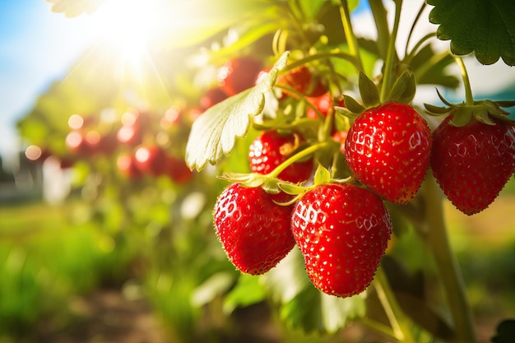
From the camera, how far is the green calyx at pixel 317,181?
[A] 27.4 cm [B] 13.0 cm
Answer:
A
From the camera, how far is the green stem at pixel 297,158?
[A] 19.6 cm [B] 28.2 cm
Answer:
B
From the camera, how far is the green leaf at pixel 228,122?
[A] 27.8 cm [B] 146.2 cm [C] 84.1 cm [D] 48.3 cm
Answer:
A
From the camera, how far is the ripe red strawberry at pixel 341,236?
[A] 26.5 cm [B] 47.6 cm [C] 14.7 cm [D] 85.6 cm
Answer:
A
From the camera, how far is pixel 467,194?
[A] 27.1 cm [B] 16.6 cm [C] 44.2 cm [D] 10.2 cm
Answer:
A
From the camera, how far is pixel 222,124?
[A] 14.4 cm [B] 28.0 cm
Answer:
B
